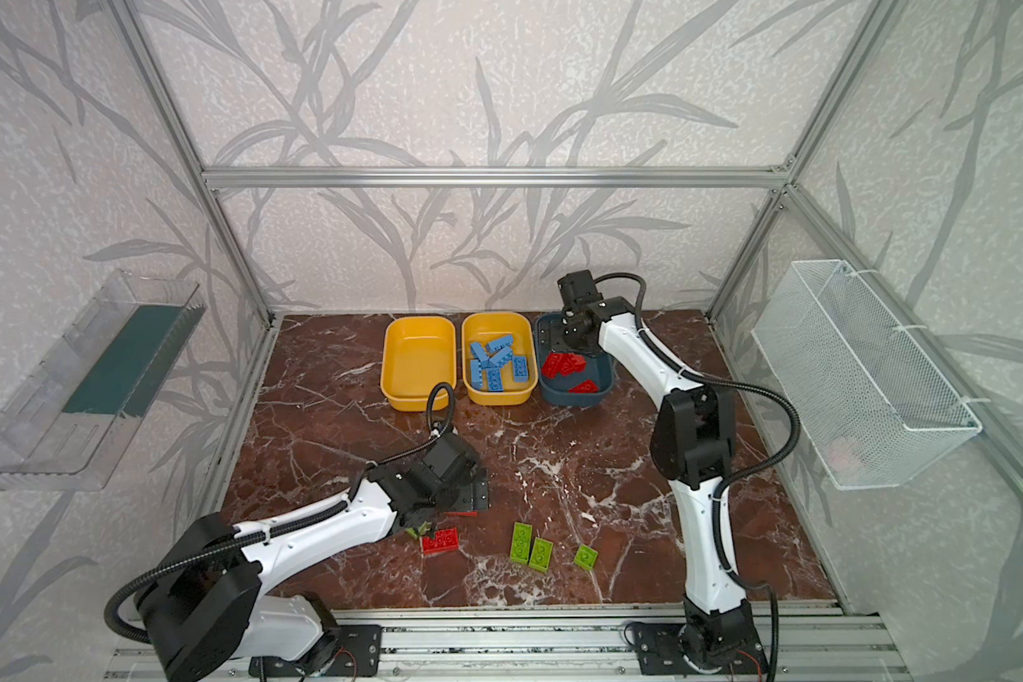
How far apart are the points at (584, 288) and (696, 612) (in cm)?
52.3
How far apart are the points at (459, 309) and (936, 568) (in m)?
1.013
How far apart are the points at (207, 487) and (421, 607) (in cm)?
52.1
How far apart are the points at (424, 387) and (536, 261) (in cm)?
41.2
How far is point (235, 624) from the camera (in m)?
0.402
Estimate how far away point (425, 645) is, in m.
0.764
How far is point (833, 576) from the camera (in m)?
0.871
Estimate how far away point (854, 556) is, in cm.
83.6
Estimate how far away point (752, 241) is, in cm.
107.0
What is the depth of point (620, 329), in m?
0.718
